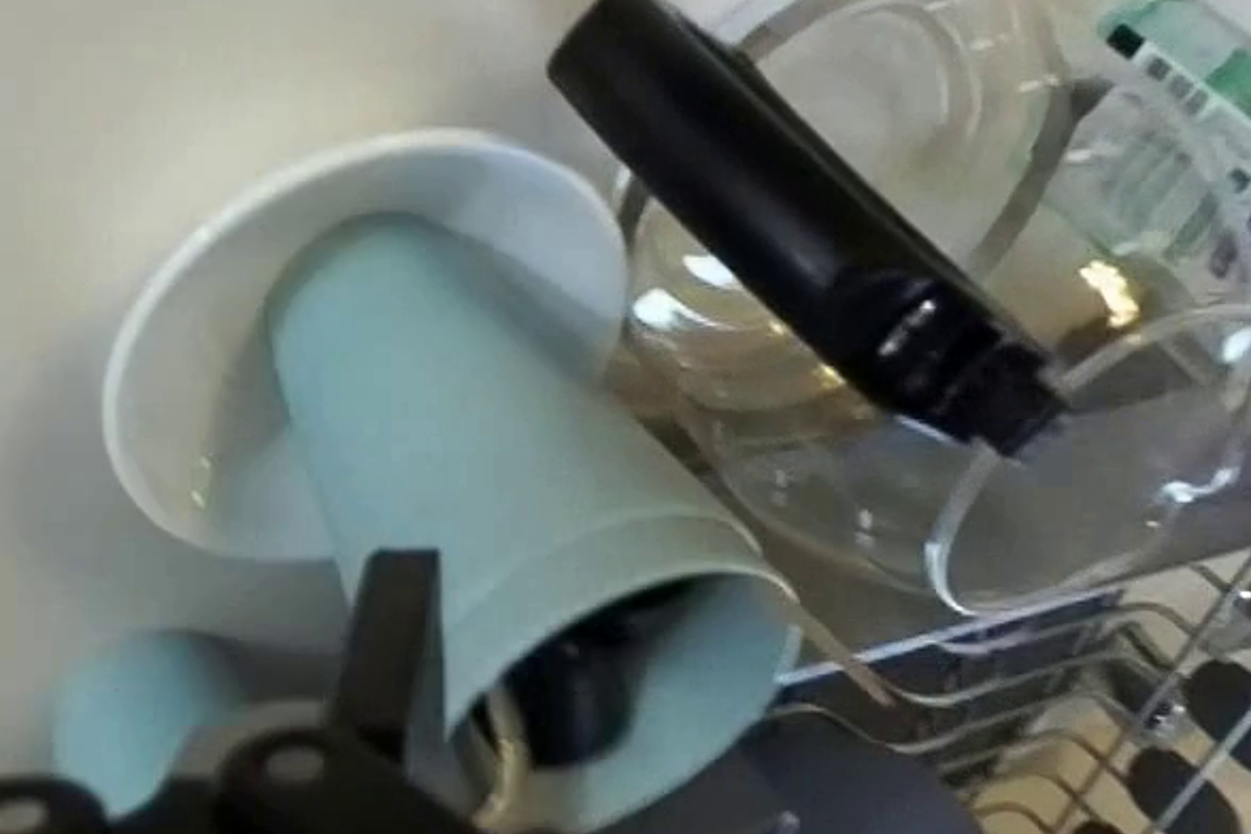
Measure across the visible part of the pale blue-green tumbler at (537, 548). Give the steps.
True size: about 15.9 cm
Opposite edges: (320, 243), (694, 770)
Size in pixels = sqrt((694 - 320)^2 + (770 - 243)^2) = 646 px
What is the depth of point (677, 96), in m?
0.339
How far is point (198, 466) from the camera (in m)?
0.435
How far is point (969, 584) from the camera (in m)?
0.451
